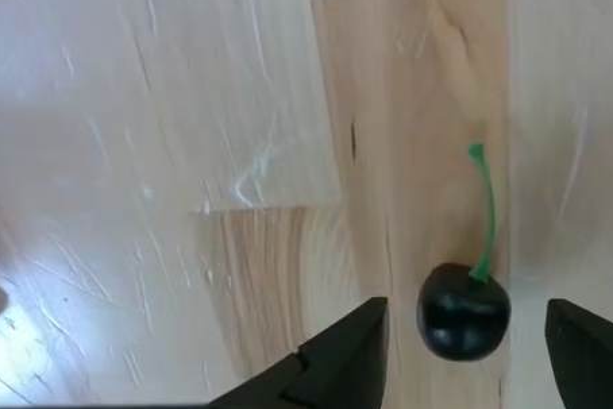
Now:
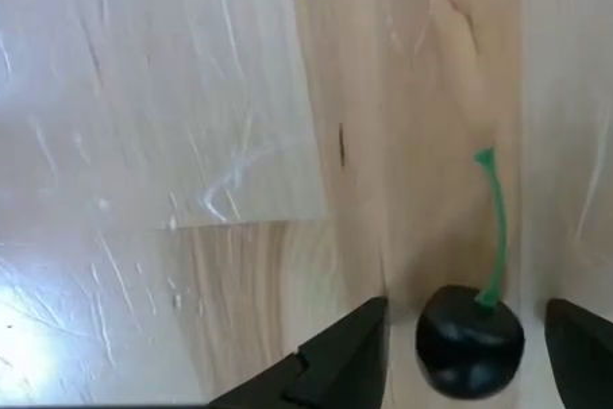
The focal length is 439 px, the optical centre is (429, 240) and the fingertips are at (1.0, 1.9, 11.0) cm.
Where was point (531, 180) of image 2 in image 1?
[518, 170]
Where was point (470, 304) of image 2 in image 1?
[464, 279]
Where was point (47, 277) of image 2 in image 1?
[98, 256]
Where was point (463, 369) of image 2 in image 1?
[458, 334]
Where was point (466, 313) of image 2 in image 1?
[461, 286]
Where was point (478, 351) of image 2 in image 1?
[471, 318]
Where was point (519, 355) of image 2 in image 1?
[506, 321]
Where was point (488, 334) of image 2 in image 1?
[480, 304]
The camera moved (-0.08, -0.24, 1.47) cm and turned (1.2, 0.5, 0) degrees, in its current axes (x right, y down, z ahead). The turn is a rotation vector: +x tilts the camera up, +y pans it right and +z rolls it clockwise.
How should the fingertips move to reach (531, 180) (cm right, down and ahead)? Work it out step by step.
Match in image 1: (518, 170)
Lens distortion: small
Without the rotation = (518, 170) rotated by (-1.2, -0.5, 0) degrees = (514, 180)
Parallax in x = 514 - 531 = -17 px
Pixels from centre = 514 - 429 = 85 px
Depth = (focal length · move right - pixels from centre · move ahead) / parallax = (439 · (-0.08) - 85 · 1.47) / (-17) = (-35.12 - 124.95) / (-17) = -160.07 / (-17) = 9.4 cm
Right of the camera = (x - centre x) · depth / focal length = (531 - 429) · 9.4 / 439 = 2.2 cm
Down from the camera = (y - centre y) · depth / focal length = (180 - 240) · 9.4 / 439 = -1.3 cm
Offset = (right, down, depth) - fingertips = (2.2, -1.3, 9.4) - (1.0, 1.9, 11.0) = (1.2, -3.2, -1.6) cm
Between the fingers? no
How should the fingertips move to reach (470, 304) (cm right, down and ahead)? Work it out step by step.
Match in image 1: (464, 279)
Lens distortion: small
Without the rotation = (464, 279) rotated by (-1.2, -0.5, 0) degrees = (460, 288)
Parallax in y = 288 - 304 = -16 px
Pixels from centre = 288 - 240 = 48 px
Depth = (focal length · move down - pixels from centre · move ahead) / parallax = (439 · (-0.24) - 48 · 1.47) / (-16) = (-105.36 - 70.56) / (-16) = -175.92 / (-16) = 11.0 cm
Right of the camera = (x - centre x) · depth / focal length = (470 - 429) · 11.0 / 439 = 1.0 cm
Down from the camera = (y - centre y) · depth / focal length = (304 - 240) · 11.0 / 439 = 1.6 cm
Offset = (right, down, depth) - fingertips = (1.0, 1.6, 11.0) - (1.0, 1.9, 11.0) = (0.0, -0.3, 0.0) cm
Between the fingers? yes
